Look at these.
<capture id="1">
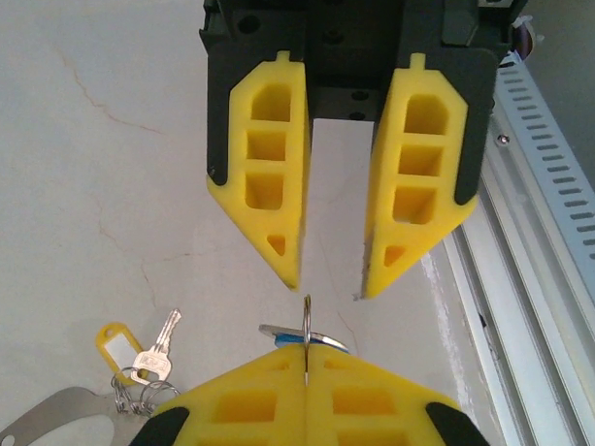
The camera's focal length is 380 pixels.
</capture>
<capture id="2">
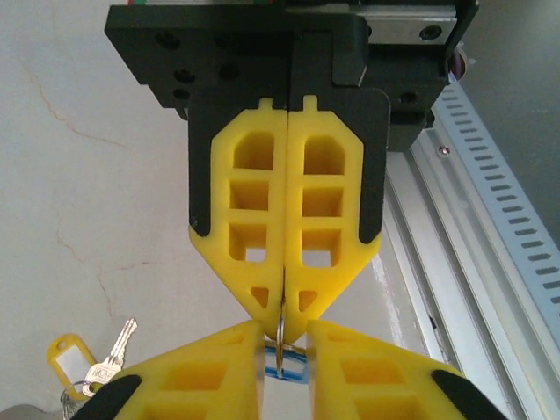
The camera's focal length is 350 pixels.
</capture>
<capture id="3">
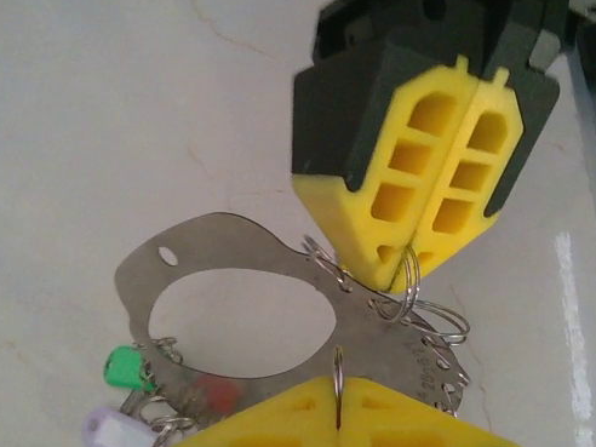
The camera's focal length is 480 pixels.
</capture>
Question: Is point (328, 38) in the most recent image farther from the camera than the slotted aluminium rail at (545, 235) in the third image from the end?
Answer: Nope.

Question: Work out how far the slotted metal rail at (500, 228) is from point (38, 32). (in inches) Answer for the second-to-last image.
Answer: 21.4 inches.

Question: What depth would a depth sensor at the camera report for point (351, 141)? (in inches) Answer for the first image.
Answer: 13.1 inches.

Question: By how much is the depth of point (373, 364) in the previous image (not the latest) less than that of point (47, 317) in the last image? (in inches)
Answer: 9.2 inches.

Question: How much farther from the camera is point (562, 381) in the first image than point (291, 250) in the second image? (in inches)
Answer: 5.8 inches.

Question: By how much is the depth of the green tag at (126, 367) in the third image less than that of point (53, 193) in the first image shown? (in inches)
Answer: 2.3 inches.

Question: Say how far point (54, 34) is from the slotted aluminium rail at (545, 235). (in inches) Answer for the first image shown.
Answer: 20.5 inches.

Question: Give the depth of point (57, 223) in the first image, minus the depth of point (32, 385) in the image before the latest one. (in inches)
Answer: 3.4 inches.

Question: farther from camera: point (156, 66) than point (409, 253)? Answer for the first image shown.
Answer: Yep.

